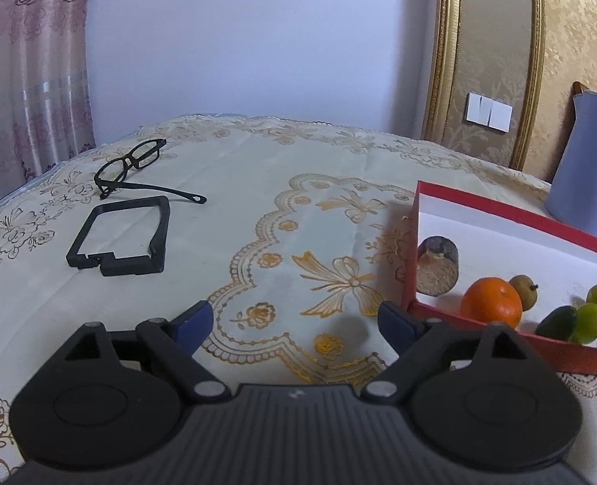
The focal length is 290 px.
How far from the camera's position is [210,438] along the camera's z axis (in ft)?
0.148

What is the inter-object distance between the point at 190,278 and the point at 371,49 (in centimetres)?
86.2

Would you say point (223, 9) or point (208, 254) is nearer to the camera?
point (208, 254)

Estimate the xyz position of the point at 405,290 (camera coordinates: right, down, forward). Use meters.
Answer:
(0.072, 0.032, 0.187)

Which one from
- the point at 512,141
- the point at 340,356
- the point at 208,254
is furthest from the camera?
the point at 512,141

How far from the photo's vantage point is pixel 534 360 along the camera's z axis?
0.191ft

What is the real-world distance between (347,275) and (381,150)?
0.317 metres

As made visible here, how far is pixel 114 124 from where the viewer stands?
35.59 inches

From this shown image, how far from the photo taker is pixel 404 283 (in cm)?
20.1

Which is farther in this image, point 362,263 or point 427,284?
point 362,263

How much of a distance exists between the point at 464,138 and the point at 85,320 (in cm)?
97.4

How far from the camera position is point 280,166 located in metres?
0.384

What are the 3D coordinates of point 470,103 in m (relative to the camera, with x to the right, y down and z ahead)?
(0.518, -0.412, 0.698)

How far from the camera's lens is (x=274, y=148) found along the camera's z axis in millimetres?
444

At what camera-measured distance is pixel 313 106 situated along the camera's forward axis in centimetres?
84.9

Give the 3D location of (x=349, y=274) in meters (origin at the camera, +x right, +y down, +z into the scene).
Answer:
(0.037, 0.023, 0.213)

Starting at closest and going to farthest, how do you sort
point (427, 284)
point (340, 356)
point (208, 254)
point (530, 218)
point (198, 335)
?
point (198, 335) < point (340, 356) < point (427, 284) < point (208, 254) < point (530, 218)

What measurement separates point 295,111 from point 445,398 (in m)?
0.924

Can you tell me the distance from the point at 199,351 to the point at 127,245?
0.131m

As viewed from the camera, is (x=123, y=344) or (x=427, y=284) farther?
(x=427, y=284)

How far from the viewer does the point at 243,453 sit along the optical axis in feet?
0.139

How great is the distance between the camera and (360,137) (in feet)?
1.794

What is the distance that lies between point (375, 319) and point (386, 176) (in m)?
0.252
